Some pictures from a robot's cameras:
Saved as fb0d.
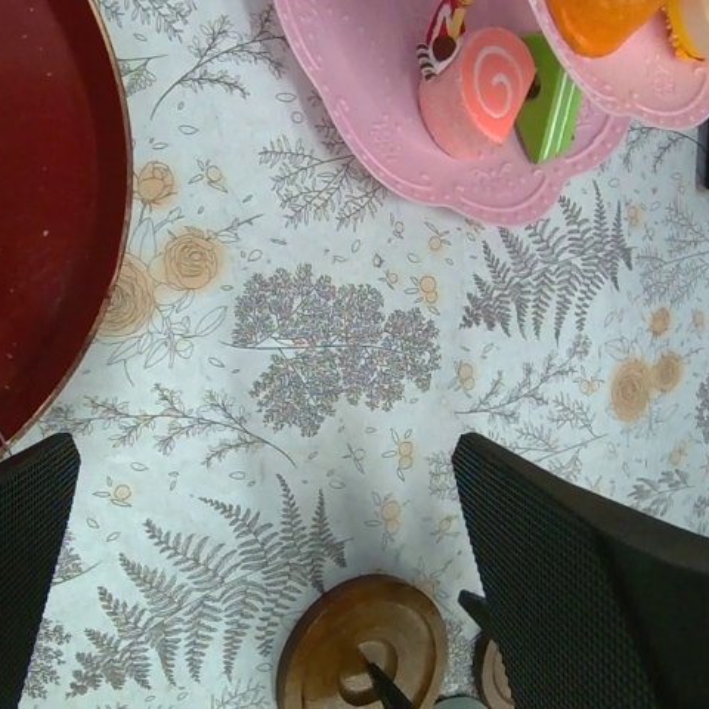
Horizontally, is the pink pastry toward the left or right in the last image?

Right

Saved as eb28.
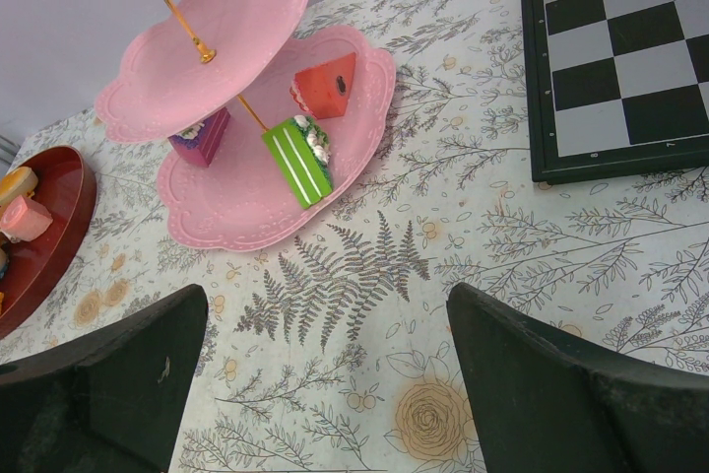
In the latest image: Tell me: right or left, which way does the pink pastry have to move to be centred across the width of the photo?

Right

